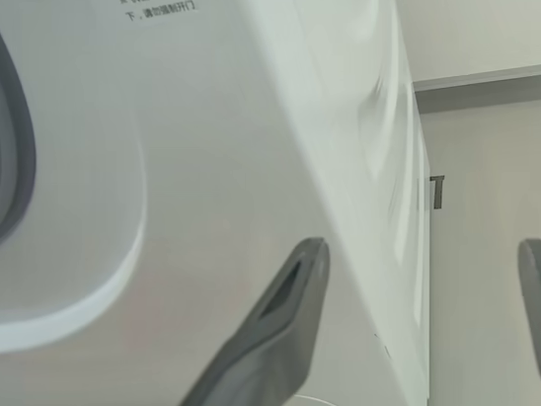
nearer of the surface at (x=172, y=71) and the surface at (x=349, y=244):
The surface at (x=172, y=71).
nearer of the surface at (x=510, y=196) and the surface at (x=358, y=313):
The surface at (x=358, y=313).
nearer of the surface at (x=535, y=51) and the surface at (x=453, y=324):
The surface at (x=453, y=324).
